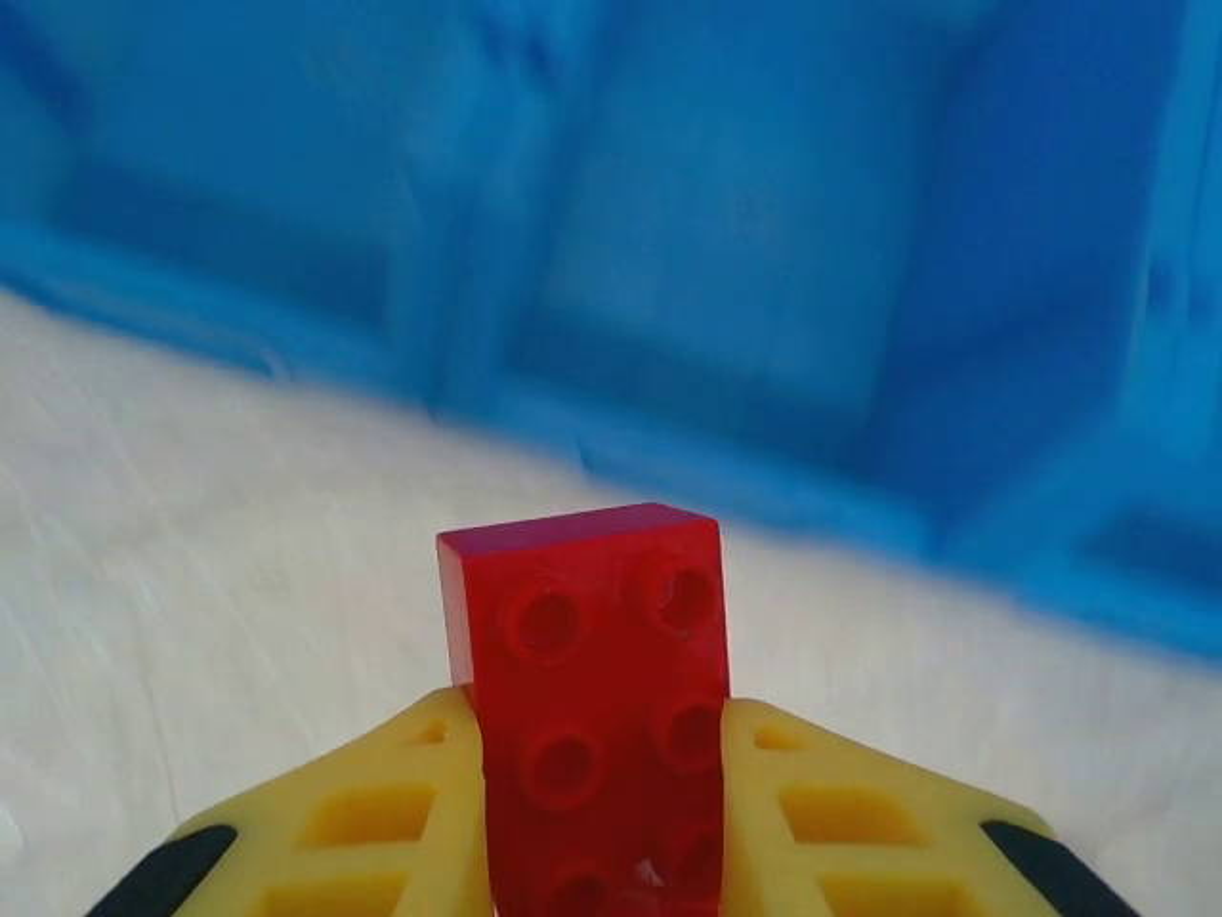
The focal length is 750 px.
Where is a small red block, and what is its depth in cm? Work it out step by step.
Pixel: (587, 616)
Opposite edges: (479, 722), (719, 705)
Size in pixels = √((719 - 479)² + (722 - 705)²) = 241 px
True size ≈ 2.7 cm
Distance = focal length × true size / size in pixels = 750 × 2.7 / 241 = 8.4 cm
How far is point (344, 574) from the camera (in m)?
0.23
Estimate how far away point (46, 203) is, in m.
0.23
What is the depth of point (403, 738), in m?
0.08
